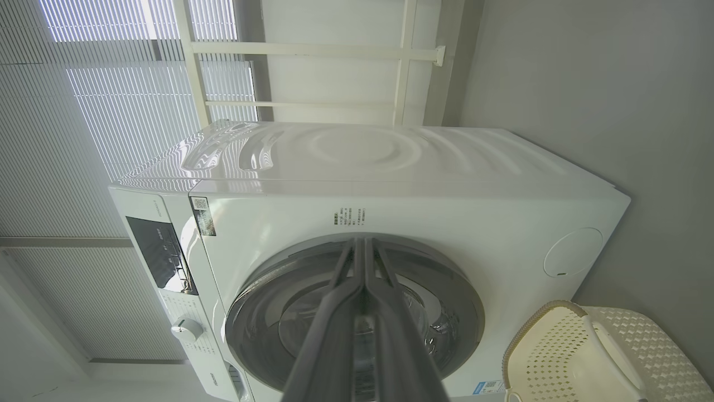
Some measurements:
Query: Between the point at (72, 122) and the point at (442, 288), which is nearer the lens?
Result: the point at (442, 288)
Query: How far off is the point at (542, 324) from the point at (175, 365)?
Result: approximately 263.7 centimetres
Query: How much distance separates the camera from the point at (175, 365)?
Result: approximately 209.9 centimetres
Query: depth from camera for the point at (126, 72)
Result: approximately 118.2 centimetres
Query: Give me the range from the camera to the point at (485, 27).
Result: approximately 90.0 centimetres
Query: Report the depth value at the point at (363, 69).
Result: approximately 107.4 centimetres
